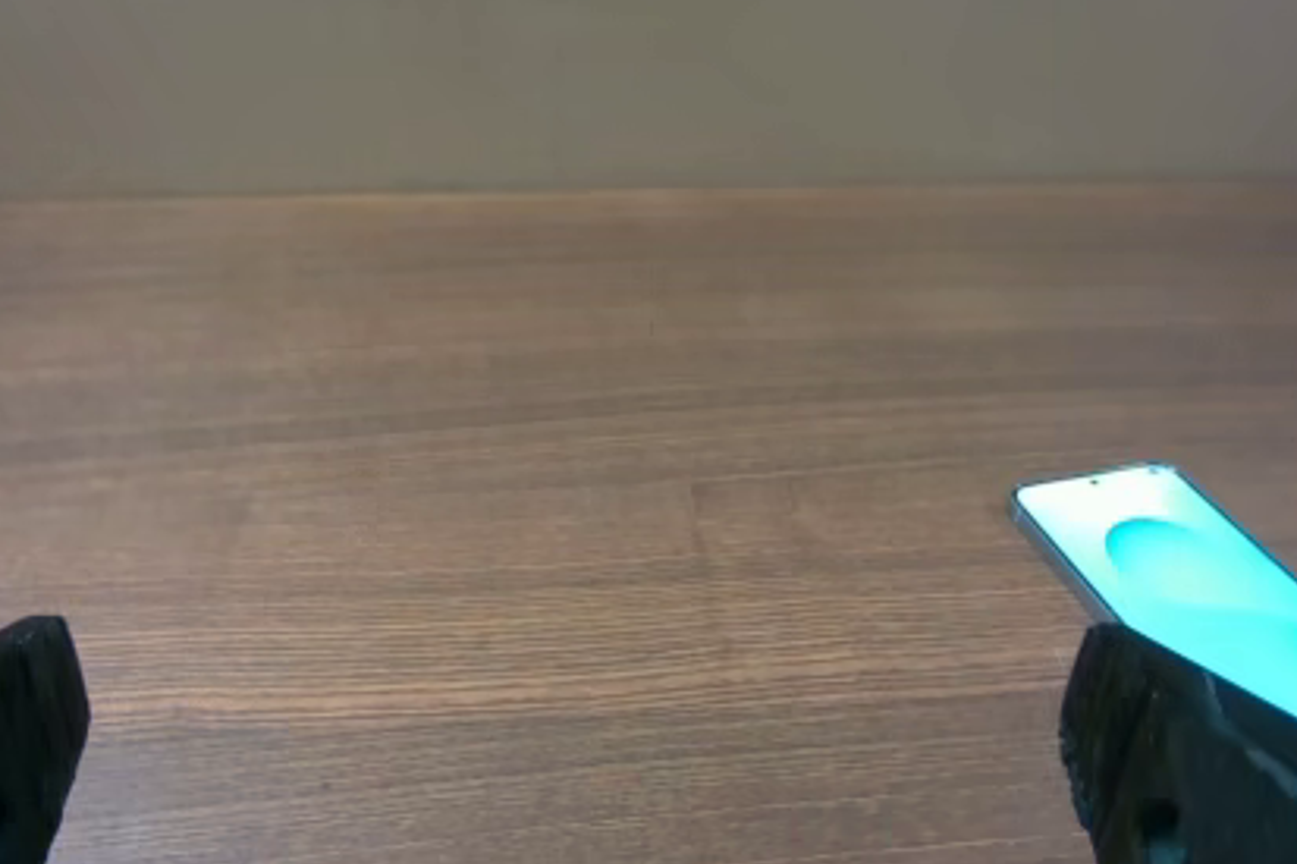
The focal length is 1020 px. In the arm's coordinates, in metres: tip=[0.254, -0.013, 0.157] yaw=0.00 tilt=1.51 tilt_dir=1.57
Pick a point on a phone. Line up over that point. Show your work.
Phone: at (1150, 554)
Where the gripper would land: below the image
Error right in the image ≈ 0.191 m
Error up in the image ≈ 0.192 m
Image right, in the arm's axes = (cos(yaw), sin(yaw)) = (cos(0.00), sin(0.00)) = (1.000, 0.000)
Image up, in the arm's axes = (-sin(yaw), cos(yaw)) = (0.000, 1.000)
Move = error right · image right + error up · image up = 0.191 · (1.000, 0.000) + 0.192 · (0.000, 1.000) = (0.191, 0.192) m
New position = tip + move = (0.254, -0.013) + (0.191, 0.192) = (0.445, 0.179) m
Length of the move = √(0.191² + 0.192²) = 0.271 m
Lined up before the move (within 0.02 m)? 0.271 ≥ 0.02, so no
